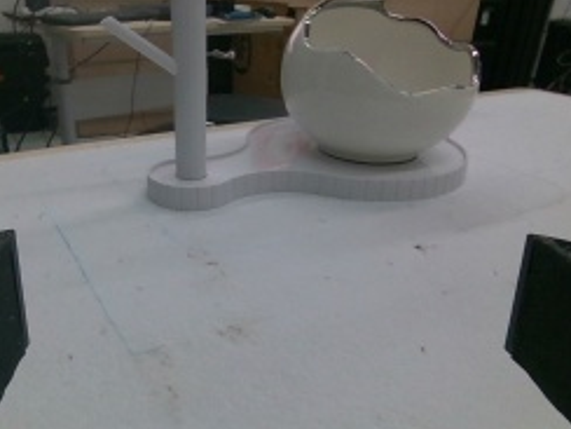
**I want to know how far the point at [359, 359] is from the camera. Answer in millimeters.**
Approximately 194 millimeters.

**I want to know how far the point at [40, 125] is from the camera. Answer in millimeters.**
Approximately 2329 millimeters.

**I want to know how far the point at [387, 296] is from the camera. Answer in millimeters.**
Approximately 239 millimeters.

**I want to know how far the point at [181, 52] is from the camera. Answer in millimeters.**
Approximately 288 millimeters.

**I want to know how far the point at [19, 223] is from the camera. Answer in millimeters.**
Approximately 271 millimeters.

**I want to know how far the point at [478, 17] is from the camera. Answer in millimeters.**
Approximately 3524 millimeters.

